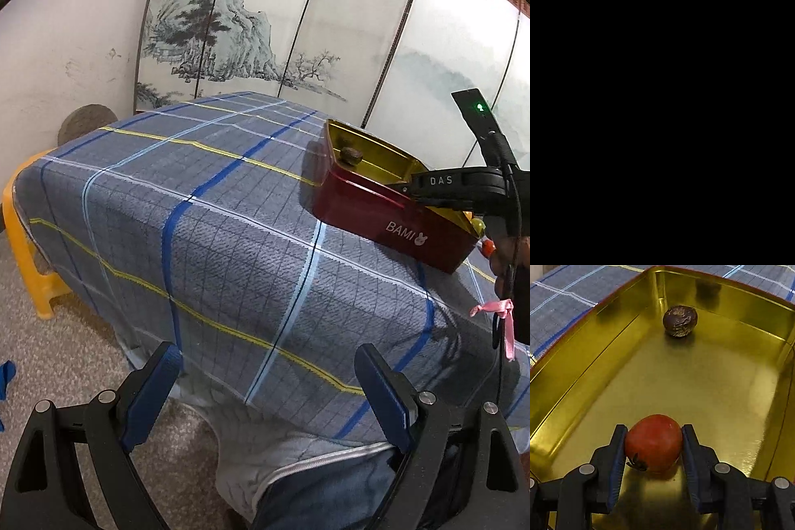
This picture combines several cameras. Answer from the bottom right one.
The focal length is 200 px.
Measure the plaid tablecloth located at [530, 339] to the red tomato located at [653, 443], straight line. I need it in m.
0.224 metres.

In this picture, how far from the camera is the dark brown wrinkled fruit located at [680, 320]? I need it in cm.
18.4 centimetres.

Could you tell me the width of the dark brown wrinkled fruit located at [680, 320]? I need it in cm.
3.4 centimetres.

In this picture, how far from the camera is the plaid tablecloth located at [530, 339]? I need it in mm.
230 millimetres.

